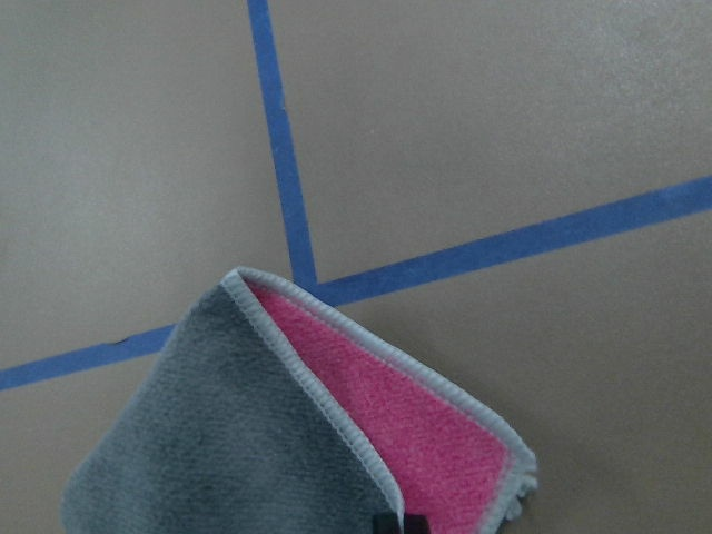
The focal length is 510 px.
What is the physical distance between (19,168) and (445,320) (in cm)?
24.8

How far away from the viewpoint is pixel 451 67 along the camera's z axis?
0.632ft

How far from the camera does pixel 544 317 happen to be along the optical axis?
0.539ft

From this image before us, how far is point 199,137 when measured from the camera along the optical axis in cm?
23.3

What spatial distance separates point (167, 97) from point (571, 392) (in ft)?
0.708

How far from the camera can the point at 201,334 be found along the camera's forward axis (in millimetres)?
182

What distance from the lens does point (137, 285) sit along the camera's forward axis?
0.231m

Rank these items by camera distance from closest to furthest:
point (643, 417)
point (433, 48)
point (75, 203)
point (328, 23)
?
point (643, 417) < point (433, 48) < point (328, 23) < point (75, 203)

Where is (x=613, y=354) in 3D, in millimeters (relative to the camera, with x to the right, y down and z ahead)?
(78, 27, 155)

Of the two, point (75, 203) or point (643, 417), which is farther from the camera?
point (75, 203)

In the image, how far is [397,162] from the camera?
0.194 metres

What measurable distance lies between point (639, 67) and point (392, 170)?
0.088m

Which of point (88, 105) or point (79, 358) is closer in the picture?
point (79, 358)

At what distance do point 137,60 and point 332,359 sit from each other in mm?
189

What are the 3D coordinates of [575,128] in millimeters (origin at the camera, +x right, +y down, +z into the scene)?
(73, -46, 171)

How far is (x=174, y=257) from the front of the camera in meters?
0.226

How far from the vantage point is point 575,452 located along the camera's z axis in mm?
154

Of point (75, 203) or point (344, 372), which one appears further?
point (75, 203)

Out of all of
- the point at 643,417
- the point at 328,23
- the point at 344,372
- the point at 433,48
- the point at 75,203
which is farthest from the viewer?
the point at 75,203

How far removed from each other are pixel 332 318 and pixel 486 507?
0.076 m

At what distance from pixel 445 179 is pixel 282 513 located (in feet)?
0.419

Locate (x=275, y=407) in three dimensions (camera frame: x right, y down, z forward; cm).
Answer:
(-2.8, 4.9, 17.5)

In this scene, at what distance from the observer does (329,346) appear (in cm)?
17.7
